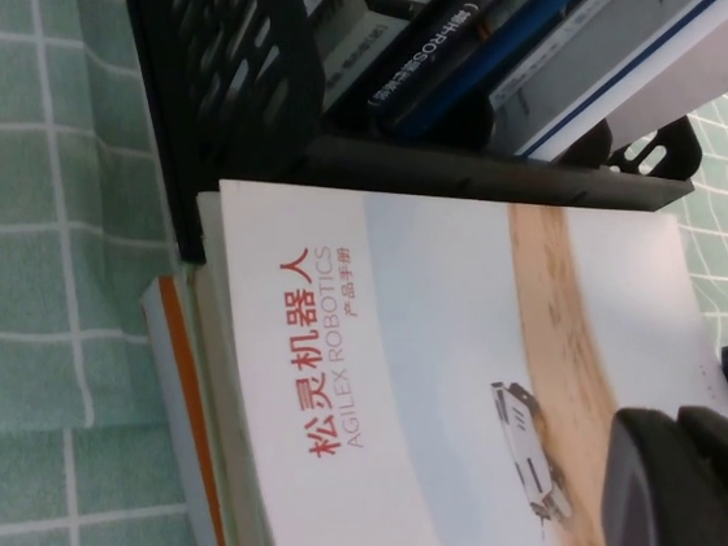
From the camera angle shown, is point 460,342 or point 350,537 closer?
point 350,537

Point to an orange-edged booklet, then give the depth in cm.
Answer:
[185,402], 27.0 cm

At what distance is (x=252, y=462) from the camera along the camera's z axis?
220mm

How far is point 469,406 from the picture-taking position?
0.28 meters

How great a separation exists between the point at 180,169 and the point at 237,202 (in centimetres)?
8.5

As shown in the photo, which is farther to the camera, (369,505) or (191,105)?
(191,105)

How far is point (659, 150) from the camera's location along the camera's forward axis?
1.429 ft

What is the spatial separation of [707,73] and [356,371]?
0.791 feet

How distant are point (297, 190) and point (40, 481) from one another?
0.398 ft

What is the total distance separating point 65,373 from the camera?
258 mm

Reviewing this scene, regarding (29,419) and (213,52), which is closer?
(29,419)

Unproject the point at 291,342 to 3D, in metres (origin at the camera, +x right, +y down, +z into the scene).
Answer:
(-0.022, 0.021, 0.242)

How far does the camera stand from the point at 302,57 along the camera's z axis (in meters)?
0.26

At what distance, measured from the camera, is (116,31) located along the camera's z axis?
1.137 feet

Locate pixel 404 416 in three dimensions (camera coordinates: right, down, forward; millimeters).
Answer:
(13, 47, 259)

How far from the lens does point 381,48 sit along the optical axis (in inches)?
11.08

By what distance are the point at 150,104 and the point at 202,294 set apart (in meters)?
0.10

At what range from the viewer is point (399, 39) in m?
0.28
